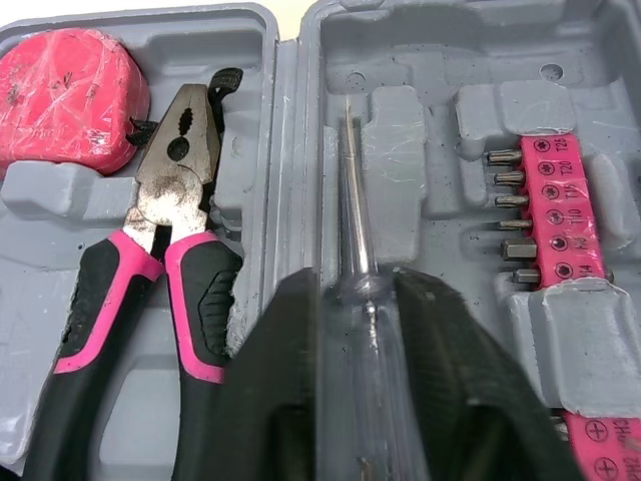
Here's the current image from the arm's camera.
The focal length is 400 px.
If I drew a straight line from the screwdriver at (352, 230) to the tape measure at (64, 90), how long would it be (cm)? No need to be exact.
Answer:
About 12 cm
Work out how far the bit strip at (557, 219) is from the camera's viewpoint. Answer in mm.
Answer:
About 109 mm
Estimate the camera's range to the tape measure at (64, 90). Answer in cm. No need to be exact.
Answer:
About 14 cm
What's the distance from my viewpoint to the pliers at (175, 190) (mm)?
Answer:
About 127 mm
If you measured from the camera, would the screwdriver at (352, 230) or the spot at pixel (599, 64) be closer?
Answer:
The screwdriver at (352, 230)
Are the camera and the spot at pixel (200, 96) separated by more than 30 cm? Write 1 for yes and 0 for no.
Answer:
0
